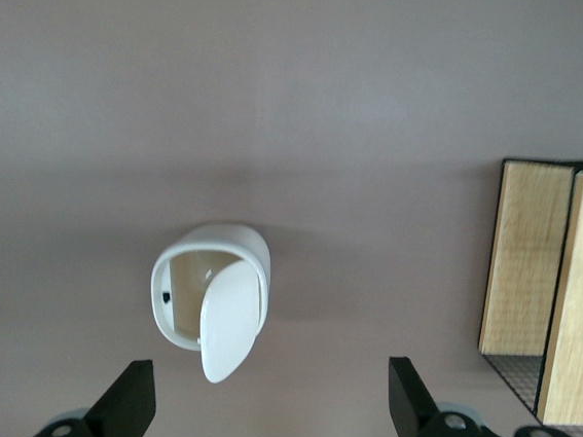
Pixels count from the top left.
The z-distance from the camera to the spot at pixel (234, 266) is 45 cm.
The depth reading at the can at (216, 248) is 44 cm.
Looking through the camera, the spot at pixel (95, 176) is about 57 cm away.
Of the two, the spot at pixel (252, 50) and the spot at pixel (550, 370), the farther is the spot at pixel (252, 50).
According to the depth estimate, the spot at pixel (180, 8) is 52 cm from the camera.
